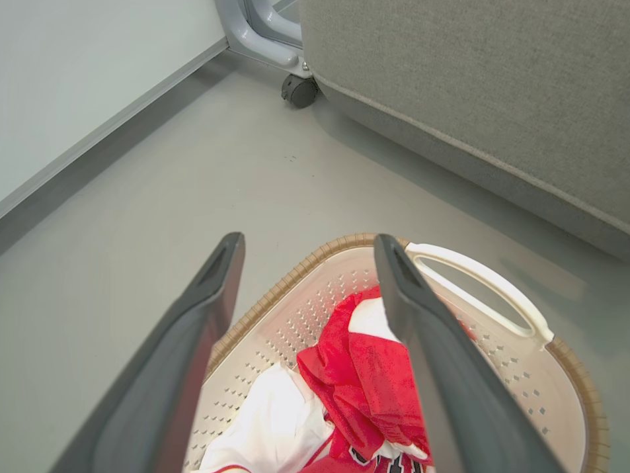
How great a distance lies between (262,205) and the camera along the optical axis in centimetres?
48.4

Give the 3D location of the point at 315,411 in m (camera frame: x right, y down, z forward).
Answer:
(0.000, 0.159, 0.299)

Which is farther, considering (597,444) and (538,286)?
(538,286)

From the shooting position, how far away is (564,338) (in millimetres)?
368

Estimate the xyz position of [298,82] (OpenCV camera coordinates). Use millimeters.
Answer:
(-28, -264, 545)

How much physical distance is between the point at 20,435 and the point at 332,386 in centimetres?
38.6

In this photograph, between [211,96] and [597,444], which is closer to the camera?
[597,444]

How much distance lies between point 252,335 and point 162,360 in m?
0.21

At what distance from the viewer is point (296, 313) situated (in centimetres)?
29.4

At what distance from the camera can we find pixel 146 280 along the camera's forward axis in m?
0.44

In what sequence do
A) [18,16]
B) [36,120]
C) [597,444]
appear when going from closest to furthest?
[597,444] → [18,16] → [36,120]

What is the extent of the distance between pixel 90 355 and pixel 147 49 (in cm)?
45.5

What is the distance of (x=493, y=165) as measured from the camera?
0.35 metres

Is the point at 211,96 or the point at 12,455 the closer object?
the point at 12,455

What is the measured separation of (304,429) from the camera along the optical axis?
292mm

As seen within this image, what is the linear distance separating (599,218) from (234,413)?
39.0cm

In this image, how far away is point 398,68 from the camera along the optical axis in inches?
13.43

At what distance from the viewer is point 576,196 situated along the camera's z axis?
12.43 inches

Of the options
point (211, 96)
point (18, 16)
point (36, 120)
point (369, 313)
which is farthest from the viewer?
point (211, 96)

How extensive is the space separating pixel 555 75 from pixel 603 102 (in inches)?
1.55

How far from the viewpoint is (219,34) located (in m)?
0.57

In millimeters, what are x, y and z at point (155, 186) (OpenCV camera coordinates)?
(-263, -82, 519)

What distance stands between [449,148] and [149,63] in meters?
0.47
